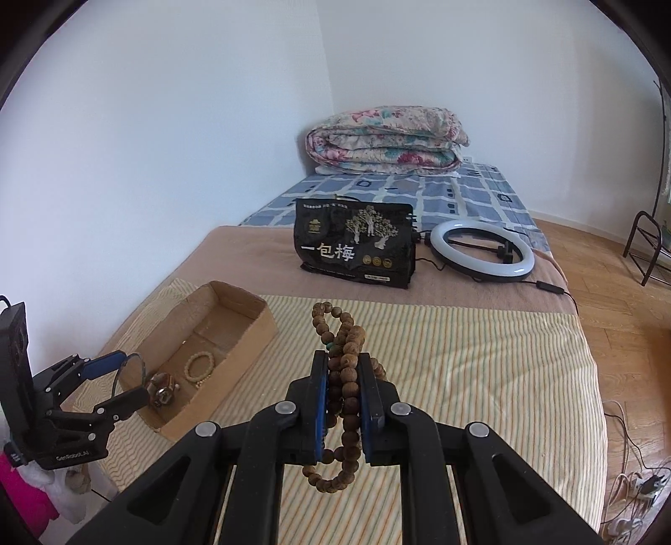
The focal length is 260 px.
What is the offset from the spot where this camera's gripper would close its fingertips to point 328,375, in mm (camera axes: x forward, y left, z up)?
(-26, 5, 1)

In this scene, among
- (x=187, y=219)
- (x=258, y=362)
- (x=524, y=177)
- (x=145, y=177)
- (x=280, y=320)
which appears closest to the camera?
(x=258, y=362)

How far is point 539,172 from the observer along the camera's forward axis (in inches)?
43.13

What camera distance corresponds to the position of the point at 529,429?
0.223 m

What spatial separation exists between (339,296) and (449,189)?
2.378ft

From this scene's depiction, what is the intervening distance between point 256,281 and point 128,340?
1.110 feet

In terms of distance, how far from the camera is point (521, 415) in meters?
0.240

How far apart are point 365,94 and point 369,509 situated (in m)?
1.748

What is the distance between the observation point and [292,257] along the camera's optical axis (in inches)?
23.28

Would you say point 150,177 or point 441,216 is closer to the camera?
point 150,177

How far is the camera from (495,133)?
1088 millimetres

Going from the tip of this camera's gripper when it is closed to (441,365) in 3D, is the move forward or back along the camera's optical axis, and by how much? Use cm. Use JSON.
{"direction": "forward", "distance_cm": 19.4}

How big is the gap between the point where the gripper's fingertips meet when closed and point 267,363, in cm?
26.9

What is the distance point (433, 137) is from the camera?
2.934 ft

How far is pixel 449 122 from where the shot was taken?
82.3 cm

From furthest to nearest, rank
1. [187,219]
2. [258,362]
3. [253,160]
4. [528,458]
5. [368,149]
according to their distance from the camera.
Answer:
[368,149] > [253,160] > [187,219] > [258,362] > [528,458]

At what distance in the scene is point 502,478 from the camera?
0.044m

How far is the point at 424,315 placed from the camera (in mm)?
400

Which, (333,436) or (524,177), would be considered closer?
(333,436)

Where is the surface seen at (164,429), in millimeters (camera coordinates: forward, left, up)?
(228, 208, -167)

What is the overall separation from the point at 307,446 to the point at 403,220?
399 millimetres

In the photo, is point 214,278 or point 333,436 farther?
point 214,278

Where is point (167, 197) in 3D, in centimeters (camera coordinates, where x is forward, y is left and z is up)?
(57.3, 46.8, 26.2)

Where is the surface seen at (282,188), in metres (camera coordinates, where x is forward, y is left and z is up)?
(1.072, 0.241, 0.460)

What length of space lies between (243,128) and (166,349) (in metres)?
0.797

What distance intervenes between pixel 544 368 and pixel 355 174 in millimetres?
1098

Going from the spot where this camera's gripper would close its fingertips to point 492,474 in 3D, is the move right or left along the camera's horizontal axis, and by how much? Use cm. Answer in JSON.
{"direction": "right", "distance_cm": 3.7}
